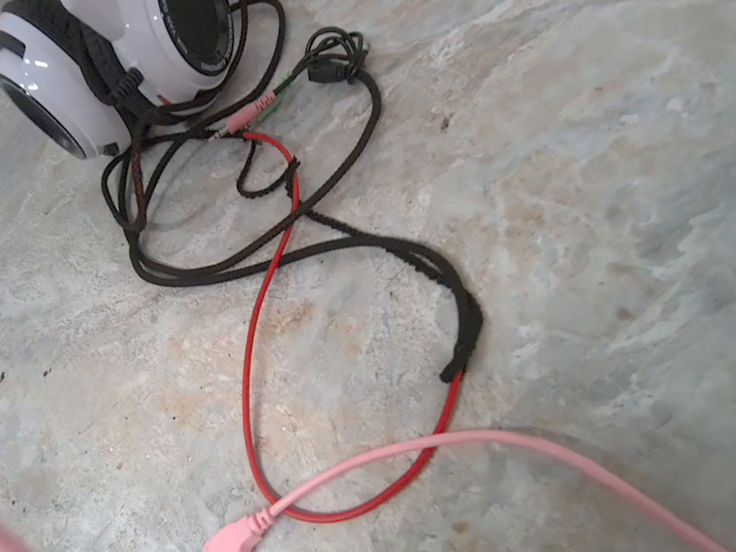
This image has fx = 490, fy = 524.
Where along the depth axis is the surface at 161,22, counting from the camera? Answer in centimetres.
Approx. 28.3 cm
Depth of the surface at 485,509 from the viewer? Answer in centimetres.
Approx. 17.5 cm
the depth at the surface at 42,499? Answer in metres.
Approx. 0.243 m
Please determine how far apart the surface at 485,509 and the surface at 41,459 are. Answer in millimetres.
Approx. 250 mm
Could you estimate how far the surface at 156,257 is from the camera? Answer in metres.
Approx. 0.301 m
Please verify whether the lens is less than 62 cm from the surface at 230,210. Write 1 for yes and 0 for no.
1
